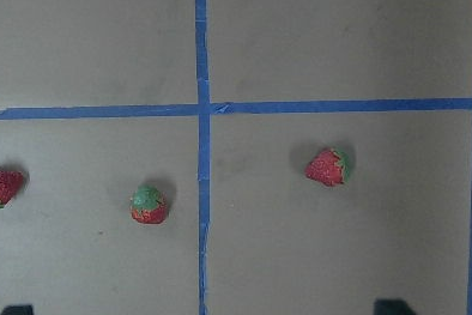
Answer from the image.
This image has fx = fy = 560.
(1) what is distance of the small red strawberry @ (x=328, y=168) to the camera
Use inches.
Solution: 18.0 inches.
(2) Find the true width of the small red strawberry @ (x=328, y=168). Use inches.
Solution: 1.2 inches.
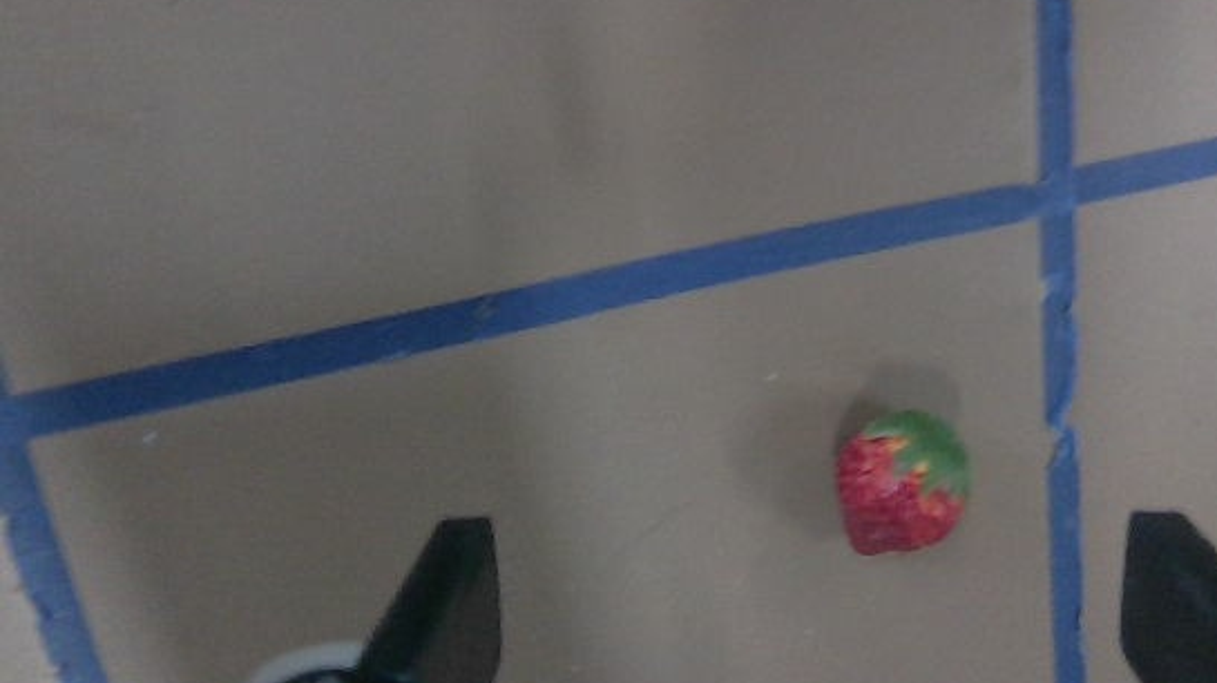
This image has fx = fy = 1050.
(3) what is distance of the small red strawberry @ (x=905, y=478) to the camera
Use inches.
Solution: 9.4 inches.
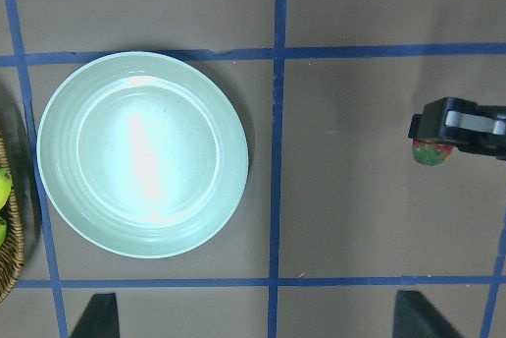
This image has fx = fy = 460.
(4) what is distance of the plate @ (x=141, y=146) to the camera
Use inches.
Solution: 17.3 inches.
